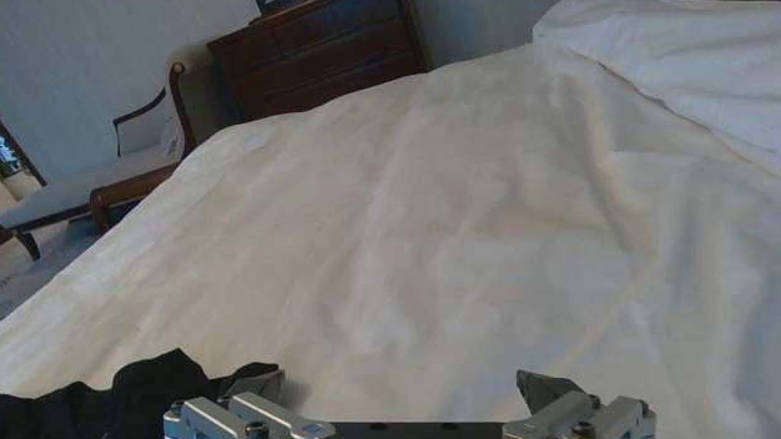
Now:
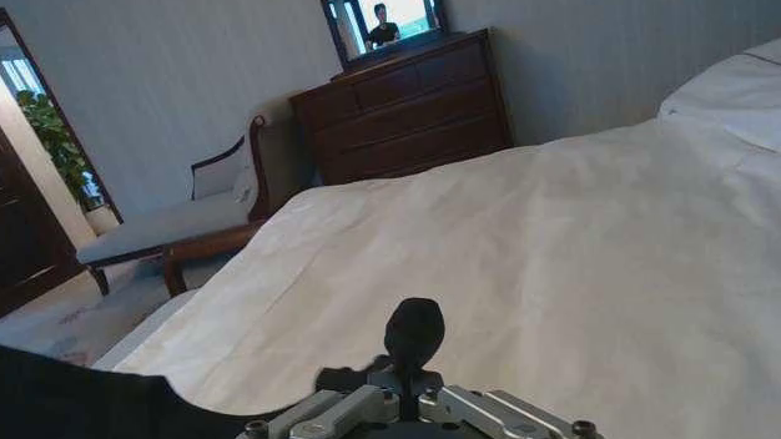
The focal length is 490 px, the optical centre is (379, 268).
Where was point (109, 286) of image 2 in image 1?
[39, 250]
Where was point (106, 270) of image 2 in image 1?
[34, 233]
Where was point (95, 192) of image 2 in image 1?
[10, 157]
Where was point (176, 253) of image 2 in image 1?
[105, 199]
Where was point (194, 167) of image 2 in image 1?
[116, 122]
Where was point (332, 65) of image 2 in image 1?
[251, 9]
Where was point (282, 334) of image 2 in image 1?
[196, 229]
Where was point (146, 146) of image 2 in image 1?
[62, 102]
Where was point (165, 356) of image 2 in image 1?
[96, 262]
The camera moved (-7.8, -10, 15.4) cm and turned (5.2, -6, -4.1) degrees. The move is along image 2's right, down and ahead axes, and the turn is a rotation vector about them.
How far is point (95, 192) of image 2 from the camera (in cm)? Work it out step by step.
Same point in image 1: (10, 157)
Lens distortion: small
Corrected for the turn = (10, 157) rotated by (-5.2, 6, 4.1) degrees = (97, 187)
Disparity in y = 187 − 192 = -5 px, too small to triangulate
Depth by eye ≈ 488.5 cm
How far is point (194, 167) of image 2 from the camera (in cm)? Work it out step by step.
Same point in image 1: (116, 122)
Lens distortion: small
Corrected for the turn = (116, 122) rotated by (-5.2, 6, 4.1) degrees = (193, 160)
Disparity in y = 160 − 167 = -7 px, too small to triangulate
Depth by eye ≈ 367.6 cm
